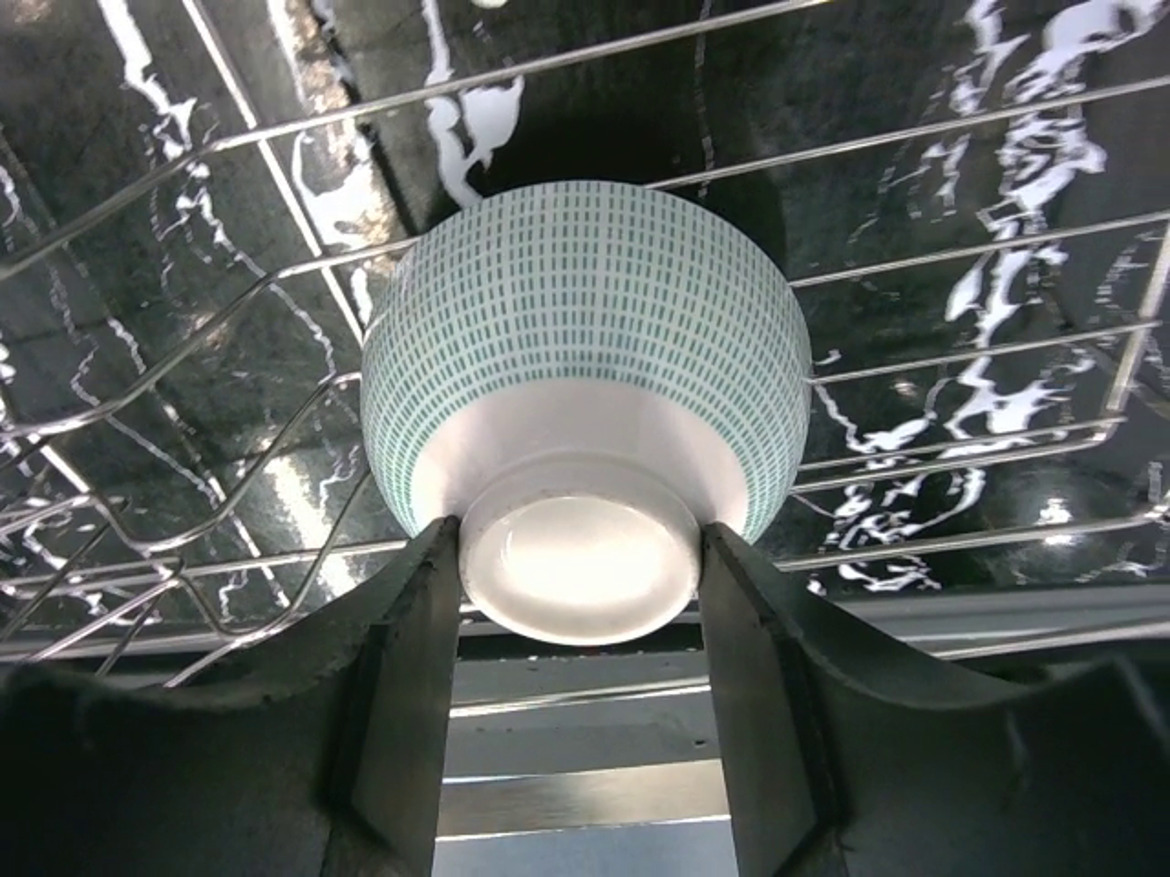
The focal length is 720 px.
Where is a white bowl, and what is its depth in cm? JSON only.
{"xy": [587, 357], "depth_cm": 13.2}
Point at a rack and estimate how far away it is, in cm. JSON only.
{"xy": [159, 574], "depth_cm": 29.0}
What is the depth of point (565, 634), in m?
0.153
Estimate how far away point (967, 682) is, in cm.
6.9
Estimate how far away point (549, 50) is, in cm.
16.0
